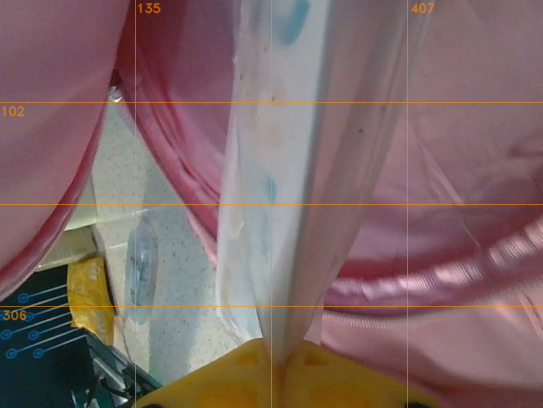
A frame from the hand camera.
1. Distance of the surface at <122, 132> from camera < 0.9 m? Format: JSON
{"estimate": true}
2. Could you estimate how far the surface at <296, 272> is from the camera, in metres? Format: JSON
{"estimate_m": 0.09}
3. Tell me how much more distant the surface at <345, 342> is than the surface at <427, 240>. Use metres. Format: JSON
{"estimate_m": 0.04}
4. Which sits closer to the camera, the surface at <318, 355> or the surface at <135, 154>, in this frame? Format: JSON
{"estimate": "surface at <318, 355>"}
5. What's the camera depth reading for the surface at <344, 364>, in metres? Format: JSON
{"estimate_m": 0.08}
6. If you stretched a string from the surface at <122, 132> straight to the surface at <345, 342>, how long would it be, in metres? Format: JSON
{"estimate_m": 0.36}
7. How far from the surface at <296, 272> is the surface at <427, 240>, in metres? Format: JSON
{"estimate_m": 0.06}
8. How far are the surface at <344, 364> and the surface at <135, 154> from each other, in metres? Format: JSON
{"estimate_m": 0.39}
